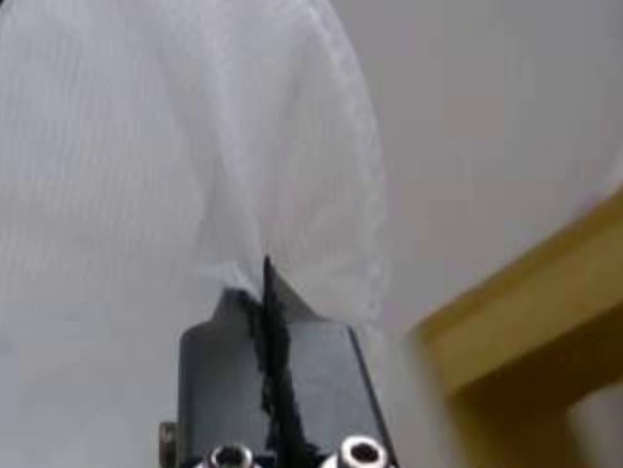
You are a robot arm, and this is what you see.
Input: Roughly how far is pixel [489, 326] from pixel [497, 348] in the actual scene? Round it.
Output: 3 centimetres.
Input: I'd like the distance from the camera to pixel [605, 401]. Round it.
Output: 139 centimetres.
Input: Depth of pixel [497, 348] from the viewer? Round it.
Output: 103 centimetres.
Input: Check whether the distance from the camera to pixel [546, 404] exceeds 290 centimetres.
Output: Nope.
